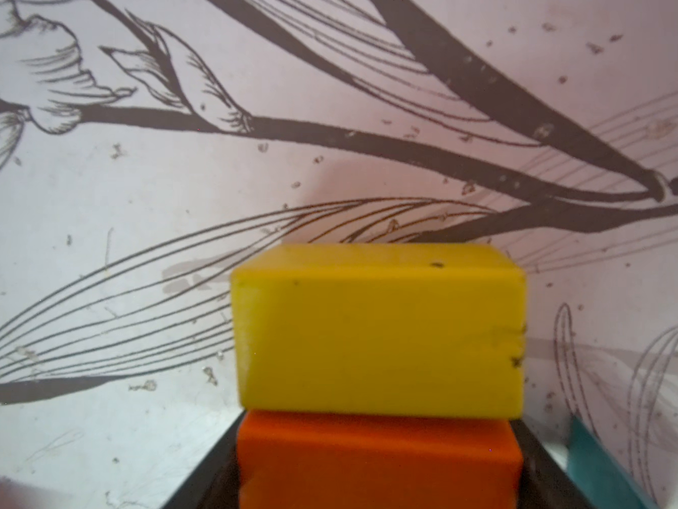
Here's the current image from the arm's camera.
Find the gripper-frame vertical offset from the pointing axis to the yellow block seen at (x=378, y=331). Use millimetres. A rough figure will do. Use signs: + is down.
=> -39
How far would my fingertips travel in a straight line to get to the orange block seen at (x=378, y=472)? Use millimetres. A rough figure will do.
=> 25
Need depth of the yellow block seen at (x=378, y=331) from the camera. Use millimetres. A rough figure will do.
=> 69
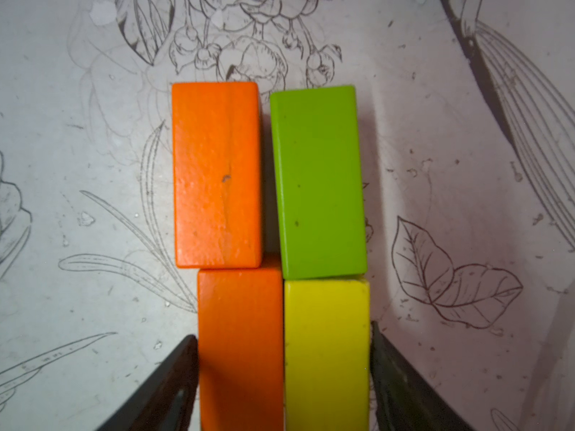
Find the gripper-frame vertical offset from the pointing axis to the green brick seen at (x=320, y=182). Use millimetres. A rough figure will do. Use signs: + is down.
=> -59
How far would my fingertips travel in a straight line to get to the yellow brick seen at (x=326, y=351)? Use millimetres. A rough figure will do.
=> 19
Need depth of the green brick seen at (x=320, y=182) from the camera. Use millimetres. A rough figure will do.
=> 83
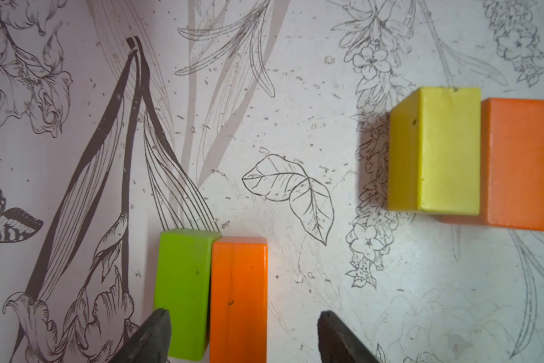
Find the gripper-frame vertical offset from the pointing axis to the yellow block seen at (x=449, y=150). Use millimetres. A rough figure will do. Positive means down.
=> -55
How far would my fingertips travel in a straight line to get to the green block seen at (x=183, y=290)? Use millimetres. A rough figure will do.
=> 43
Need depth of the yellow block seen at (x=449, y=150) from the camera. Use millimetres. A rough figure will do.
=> 113
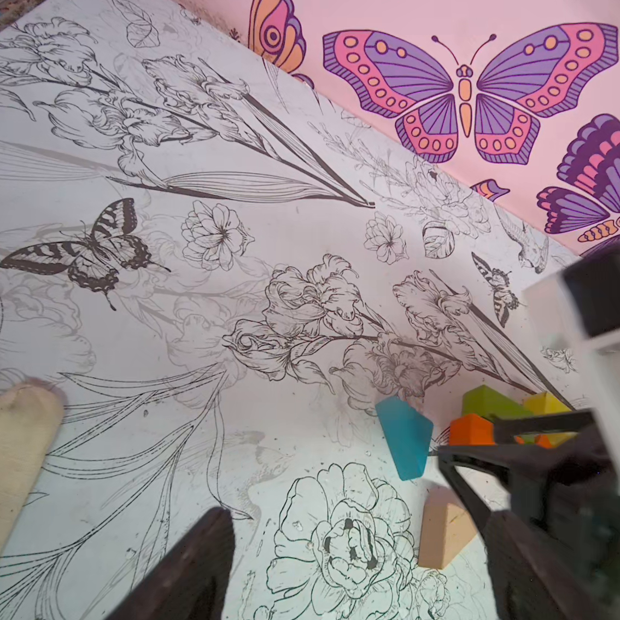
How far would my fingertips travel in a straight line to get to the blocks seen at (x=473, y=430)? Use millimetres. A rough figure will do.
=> 232
